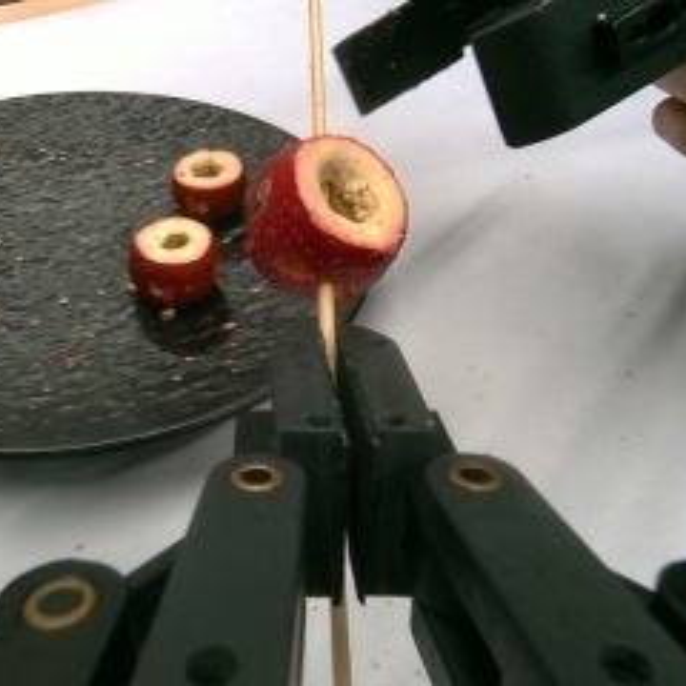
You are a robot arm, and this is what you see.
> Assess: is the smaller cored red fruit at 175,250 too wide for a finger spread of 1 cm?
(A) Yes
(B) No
A
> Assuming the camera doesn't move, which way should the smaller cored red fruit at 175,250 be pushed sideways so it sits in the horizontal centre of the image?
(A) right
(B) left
A
